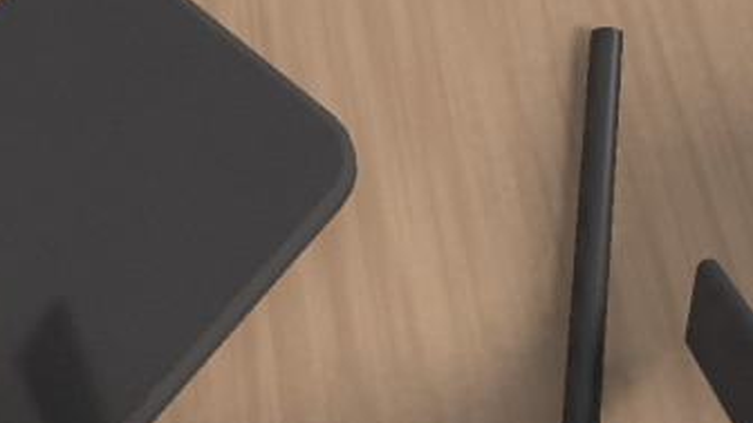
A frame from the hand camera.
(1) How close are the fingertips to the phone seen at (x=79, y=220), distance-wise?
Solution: Estimated at 4.6 cm.
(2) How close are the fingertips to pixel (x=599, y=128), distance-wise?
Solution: Estimated at 5.0 cm.
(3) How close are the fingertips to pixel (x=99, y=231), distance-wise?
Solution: Estimated at 4.2 cm.
